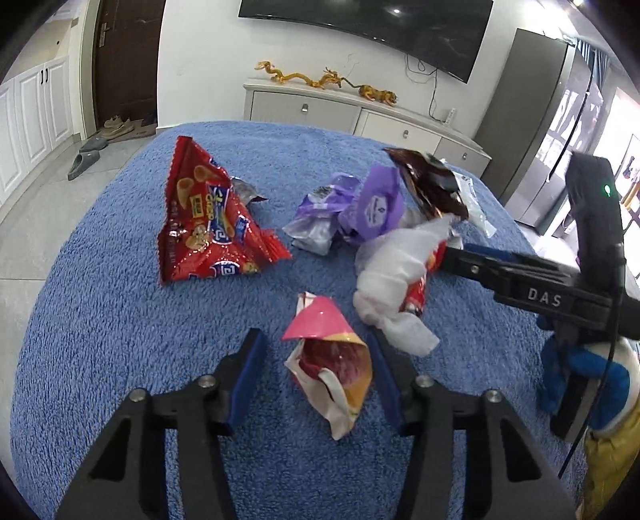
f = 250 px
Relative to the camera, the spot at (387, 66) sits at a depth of 114.0 centimeters.
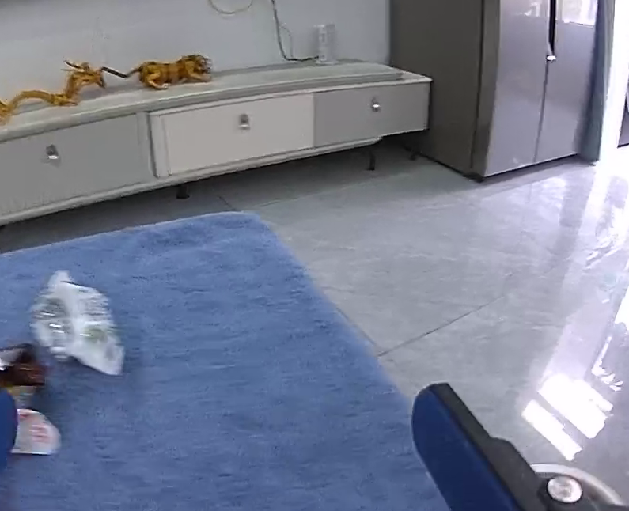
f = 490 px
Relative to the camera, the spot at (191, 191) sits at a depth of 176.9 centimeters.
